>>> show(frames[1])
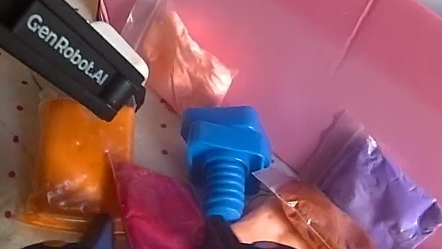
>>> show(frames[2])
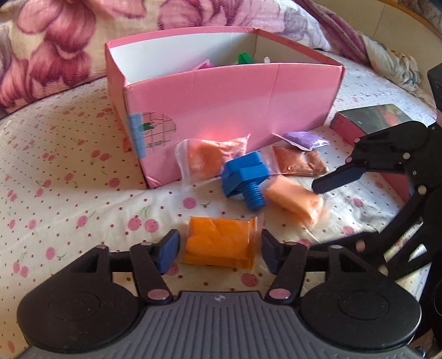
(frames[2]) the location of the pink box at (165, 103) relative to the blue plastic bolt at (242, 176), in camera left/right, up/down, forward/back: 0.06 m to the left, 0.05 m up and 0.04 m back
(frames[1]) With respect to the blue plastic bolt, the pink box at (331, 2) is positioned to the right in the frame.
